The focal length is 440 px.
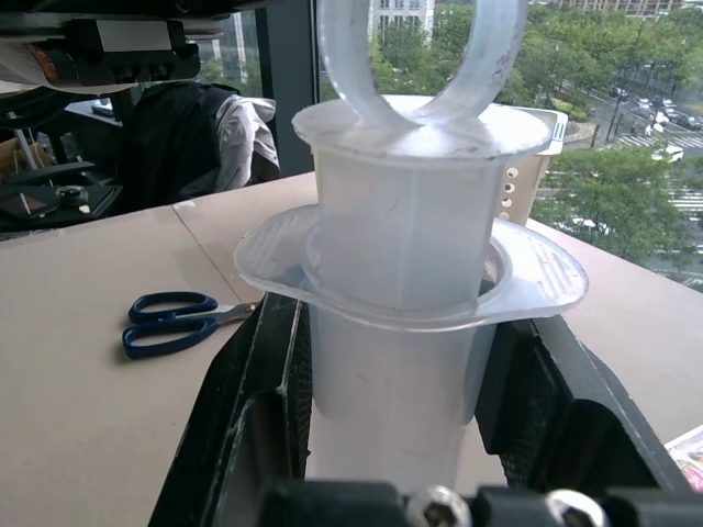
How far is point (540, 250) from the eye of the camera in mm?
81

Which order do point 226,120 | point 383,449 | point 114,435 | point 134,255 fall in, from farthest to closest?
point 226,120 > point 134,255 > point 114,435 > point 383,449

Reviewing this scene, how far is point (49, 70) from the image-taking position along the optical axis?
4.48 inches

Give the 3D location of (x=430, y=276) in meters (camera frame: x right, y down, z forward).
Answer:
(0.013, 0.002, 0.064)

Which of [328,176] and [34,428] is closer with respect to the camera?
[328,176]

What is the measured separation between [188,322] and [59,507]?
0.476 feet

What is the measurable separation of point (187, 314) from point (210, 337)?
0.036 meters

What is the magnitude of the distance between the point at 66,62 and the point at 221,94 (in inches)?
34.61

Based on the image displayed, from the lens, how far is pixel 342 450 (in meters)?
0.089

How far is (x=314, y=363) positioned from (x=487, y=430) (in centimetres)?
3.6

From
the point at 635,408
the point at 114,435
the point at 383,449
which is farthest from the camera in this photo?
the point at 114,435

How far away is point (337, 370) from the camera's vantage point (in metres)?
0.078

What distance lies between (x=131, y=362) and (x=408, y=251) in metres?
0.324

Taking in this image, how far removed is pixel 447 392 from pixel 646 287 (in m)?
0.391

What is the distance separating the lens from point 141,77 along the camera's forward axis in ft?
0.407

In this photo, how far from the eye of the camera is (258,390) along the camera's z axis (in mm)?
61

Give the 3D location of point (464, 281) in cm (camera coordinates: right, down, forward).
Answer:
(1.8, 0.3, 6.6)

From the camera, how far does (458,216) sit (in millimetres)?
61

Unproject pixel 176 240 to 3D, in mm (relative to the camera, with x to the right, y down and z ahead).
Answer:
(-192, -26, 503)

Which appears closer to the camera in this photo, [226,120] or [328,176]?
[328,176]

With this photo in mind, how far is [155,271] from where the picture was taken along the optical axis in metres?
0.441

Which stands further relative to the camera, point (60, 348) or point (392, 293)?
point (60, 348)

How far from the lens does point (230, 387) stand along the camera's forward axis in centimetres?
6.2
